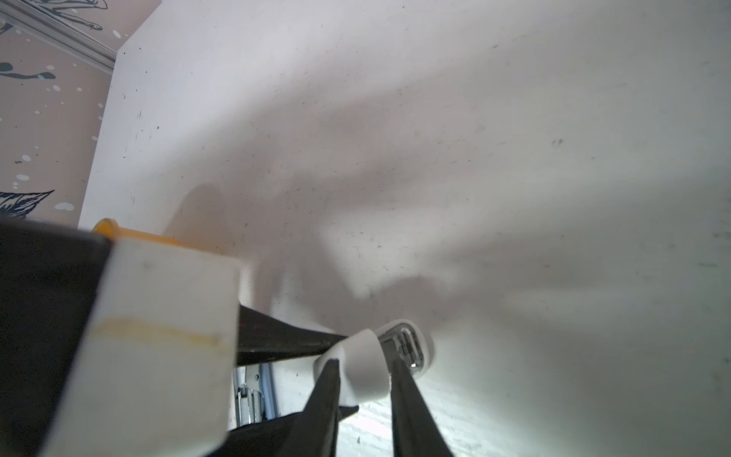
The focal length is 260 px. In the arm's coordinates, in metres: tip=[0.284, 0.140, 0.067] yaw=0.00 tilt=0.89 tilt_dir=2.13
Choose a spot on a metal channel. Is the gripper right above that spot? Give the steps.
Metal channel: pixel (407, 347)
Going straight down, the gripper lands at: (377, 364)
Error right in the image ≈ -0.002 m
Error up in the image ≈ 0.000 m
Image right, in the arm's axes = (cos(yaw), sin(yaw)) = (cos(0.00), sin(0.00)) = (1.000, 0.000)
Image up, in the arm's axes = (-sin(yaw), cos(yaw)) = (0.000, 1.000)
Move = error right * image right + error up * image up = -0.002 * (1.000, 0.000) + 0.000 * (0.000, 1.000) = (-0.002, 0.000) m
New position = tip + move = (0.284, 0.140) + (-0.002, 0.000) = (0.282, 0.140) m
Length of the move = sqrt((-0.002)^2 + 0.000^2) = 0.002 m
Lined up (within 0.02 m)? 0.002 < 0.02, so yes
